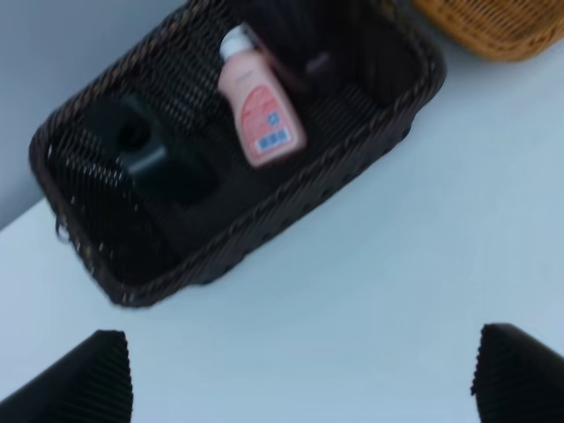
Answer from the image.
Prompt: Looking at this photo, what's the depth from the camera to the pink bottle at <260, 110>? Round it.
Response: 44cm.

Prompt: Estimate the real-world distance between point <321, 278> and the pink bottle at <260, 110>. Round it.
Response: 15cm.

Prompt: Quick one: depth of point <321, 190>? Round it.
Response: 42cm.

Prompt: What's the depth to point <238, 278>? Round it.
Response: 47cm.

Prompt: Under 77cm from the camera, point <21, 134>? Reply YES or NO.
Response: YES.

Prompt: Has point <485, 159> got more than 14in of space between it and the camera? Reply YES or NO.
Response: YES.

